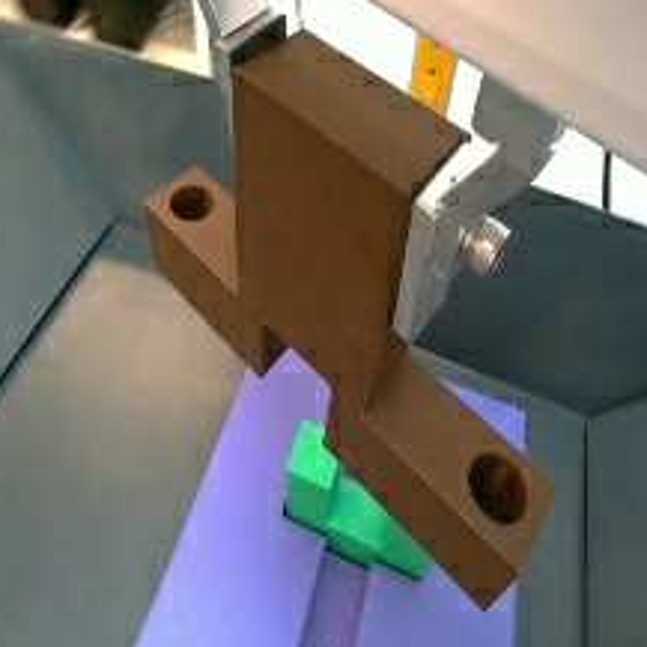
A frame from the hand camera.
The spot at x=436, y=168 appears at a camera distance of 11.5 cm.
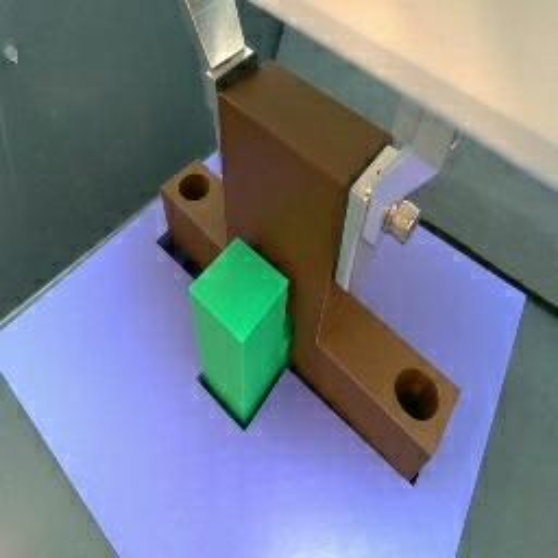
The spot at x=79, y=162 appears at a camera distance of 26.9 cm.
